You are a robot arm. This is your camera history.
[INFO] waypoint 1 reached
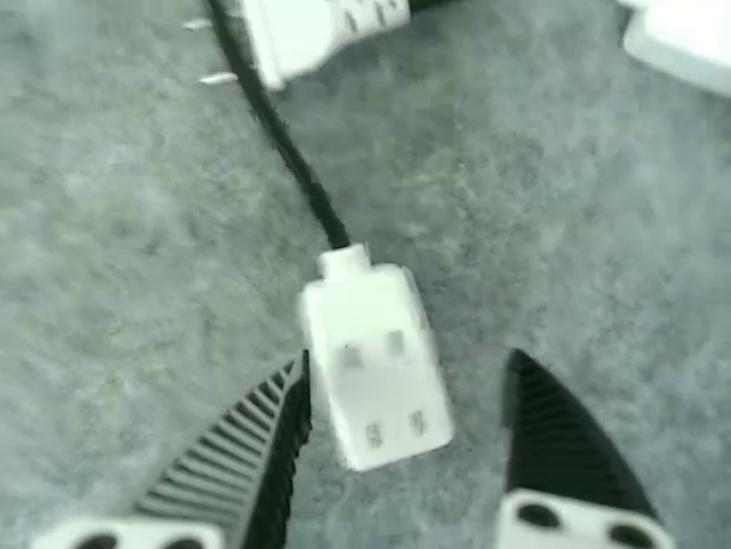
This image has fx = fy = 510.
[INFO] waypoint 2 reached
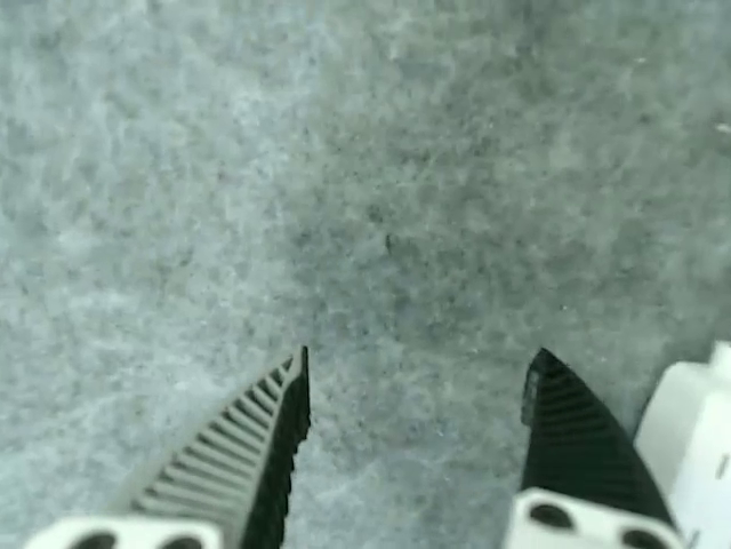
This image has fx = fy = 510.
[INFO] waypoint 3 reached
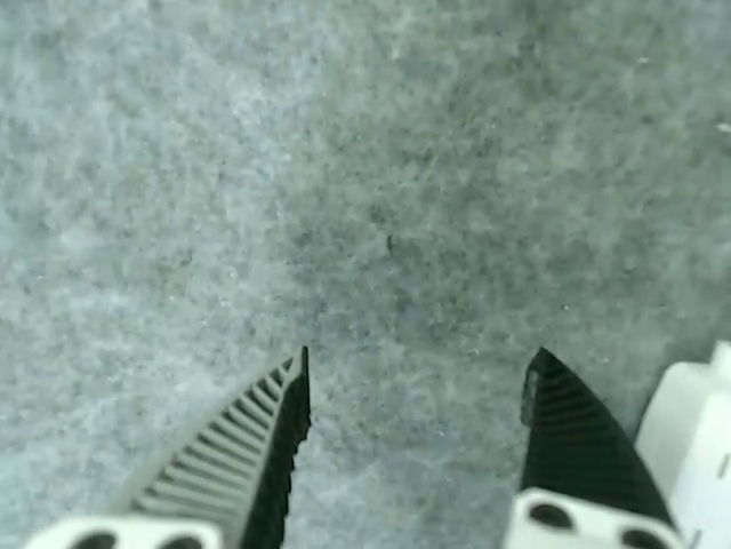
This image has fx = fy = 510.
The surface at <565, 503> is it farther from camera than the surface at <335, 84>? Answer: no
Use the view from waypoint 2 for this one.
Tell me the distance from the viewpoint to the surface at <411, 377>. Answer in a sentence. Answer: The camera is 13.6 cm from the surface at <411, 377>.
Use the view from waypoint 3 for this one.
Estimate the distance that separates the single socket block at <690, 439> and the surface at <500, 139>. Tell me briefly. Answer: approx 8.5 cm
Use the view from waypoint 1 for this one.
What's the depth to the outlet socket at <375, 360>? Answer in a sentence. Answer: It's 12.8 cm away.
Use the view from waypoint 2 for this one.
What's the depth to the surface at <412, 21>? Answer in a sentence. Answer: Its depth is about 11.3 cm.
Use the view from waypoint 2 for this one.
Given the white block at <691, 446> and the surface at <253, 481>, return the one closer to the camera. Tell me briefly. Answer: The surface at <253, 481>, I think.
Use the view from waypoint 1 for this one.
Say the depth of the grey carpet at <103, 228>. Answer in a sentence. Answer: It's roughly 14.0 cm from the lens.
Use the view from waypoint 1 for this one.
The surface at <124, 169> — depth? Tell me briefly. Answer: Around 13.8 cm.
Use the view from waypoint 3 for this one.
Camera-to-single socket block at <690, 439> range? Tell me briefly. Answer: Around 12.4 cm.
